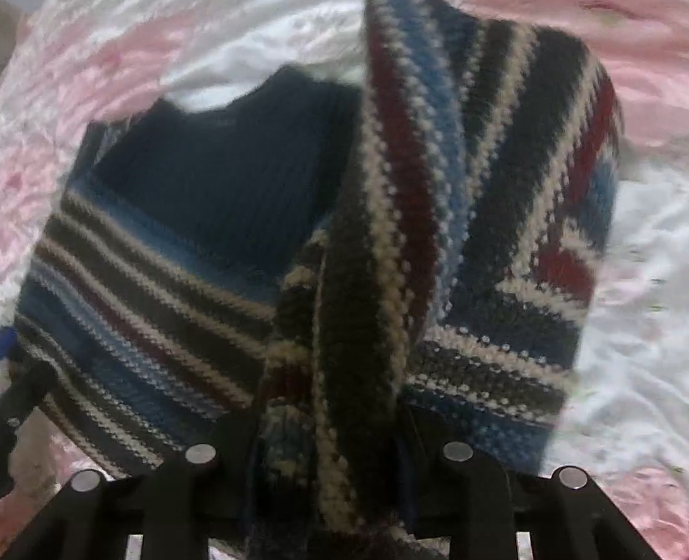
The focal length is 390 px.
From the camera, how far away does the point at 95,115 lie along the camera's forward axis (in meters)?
0.308

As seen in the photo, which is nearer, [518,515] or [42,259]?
[518,515]

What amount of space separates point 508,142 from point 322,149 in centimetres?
13.6

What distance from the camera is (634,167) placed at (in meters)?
0.167

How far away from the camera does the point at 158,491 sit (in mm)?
60

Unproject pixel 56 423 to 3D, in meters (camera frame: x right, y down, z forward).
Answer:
(-0.223, 0.113, 0.227)

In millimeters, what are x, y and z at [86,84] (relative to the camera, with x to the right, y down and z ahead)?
(-288, -222, 328)

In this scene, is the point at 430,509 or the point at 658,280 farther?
the point at 658,280

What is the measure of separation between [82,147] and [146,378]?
223 mm

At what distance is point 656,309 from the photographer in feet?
0.501

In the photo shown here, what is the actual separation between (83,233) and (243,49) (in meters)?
0.190

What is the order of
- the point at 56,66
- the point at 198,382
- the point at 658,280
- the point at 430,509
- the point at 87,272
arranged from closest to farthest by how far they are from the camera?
the point at 430,509 → the point at 658,280 → the point at 198,382 → the point at 87,272 → the point at 56,66

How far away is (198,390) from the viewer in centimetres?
20.5

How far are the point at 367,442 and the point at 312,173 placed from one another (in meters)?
0.176

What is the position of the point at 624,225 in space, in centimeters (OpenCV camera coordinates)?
(14.9, -2.9, 16.6)

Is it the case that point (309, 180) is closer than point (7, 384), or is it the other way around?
point (309, 180)

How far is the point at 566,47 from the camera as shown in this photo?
0.382 feet

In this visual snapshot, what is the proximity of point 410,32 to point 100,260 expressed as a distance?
0.250 metres

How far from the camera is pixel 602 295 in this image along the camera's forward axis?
0.547 feet

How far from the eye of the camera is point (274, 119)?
0.796ft

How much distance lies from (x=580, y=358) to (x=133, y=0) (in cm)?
57.7

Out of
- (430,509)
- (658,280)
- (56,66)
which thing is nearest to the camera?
(430,509)

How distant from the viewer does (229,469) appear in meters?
0.073
